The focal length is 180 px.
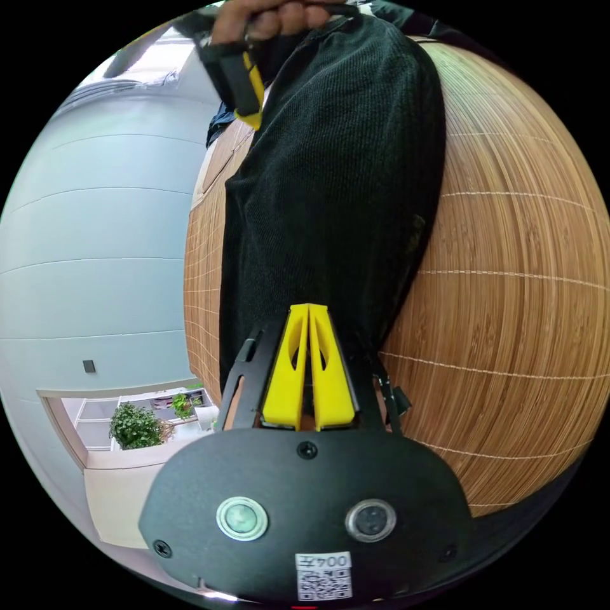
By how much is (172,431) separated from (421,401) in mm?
3659

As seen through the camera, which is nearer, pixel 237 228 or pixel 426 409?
pixel 426 409

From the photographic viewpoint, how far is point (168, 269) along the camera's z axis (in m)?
1.176

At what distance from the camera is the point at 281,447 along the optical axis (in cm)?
4.6

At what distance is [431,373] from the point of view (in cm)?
11.8

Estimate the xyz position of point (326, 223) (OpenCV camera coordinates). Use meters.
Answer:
(0.019, -0.087, 0.167)

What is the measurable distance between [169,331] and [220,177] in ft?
4.246

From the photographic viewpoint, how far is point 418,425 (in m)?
0.121

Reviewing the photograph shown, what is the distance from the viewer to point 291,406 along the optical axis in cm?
6.4

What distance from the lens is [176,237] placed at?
1.186 meters

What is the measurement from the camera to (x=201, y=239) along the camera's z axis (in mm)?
602

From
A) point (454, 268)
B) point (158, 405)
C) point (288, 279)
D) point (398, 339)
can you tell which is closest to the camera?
point (454, 268)

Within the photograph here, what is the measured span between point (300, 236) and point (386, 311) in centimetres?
12.5

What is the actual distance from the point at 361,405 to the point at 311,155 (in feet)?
0.764

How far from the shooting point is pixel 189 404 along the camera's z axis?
2692mm

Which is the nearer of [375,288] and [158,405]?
[375,288]

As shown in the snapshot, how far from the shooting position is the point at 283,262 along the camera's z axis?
0.217 meters

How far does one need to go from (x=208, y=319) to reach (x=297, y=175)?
19.75 inches

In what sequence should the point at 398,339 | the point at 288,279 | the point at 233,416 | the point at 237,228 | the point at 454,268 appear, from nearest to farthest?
the point at 233,416, the point at 454,268, the point at 398,339, the point at 288,279, the point at 237,228

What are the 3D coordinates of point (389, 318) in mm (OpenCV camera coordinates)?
(69, 7, 143)

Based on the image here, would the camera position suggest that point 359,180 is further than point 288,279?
No

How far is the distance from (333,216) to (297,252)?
60 mm

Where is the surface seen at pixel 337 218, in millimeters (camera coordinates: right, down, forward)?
(28, -89, 158)
